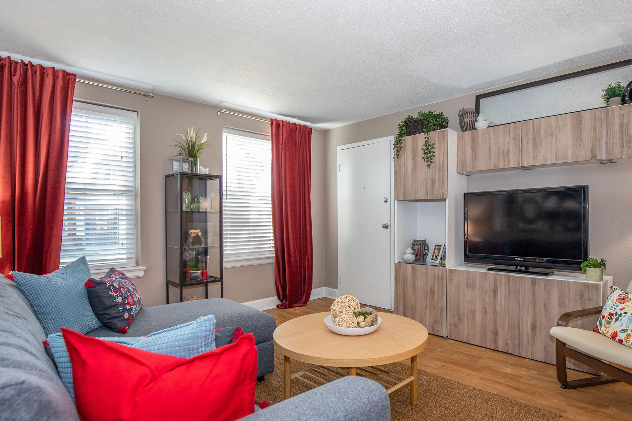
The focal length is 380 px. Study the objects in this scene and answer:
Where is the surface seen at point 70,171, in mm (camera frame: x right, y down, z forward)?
(-2159, -343, 3499)

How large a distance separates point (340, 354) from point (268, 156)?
3394 mm

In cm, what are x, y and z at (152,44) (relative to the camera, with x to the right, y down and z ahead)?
(-120, -123, 291)

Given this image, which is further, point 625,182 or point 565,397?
point 625,182

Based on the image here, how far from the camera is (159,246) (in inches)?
156

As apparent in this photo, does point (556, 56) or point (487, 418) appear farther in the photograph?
point (556, 56)

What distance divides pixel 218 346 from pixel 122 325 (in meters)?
1.48

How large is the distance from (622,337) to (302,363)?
7.27ft

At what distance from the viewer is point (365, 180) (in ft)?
15.7

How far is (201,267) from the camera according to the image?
3.91m

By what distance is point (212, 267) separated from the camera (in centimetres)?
399

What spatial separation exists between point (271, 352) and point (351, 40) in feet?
7.67

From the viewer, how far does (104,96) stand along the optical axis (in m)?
3.68

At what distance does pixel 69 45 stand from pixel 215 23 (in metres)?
1.22

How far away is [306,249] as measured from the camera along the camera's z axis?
5091mm

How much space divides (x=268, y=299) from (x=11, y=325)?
12.8 ft

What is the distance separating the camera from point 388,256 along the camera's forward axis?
4.49m

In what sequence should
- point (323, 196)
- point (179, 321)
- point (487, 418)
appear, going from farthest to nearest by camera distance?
point (323, 196)
point (179, 321)
point (487, 418)

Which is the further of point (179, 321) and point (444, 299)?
point (444, 299)

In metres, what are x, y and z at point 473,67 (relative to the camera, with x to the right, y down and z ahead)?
(1.39, -1.25, 3.23)

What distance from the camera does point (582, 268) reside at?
2827 mm

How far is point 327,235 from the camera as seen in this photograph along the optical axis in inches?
214

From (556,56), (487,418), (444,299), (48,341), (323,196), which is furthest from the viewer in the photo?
(323,196)
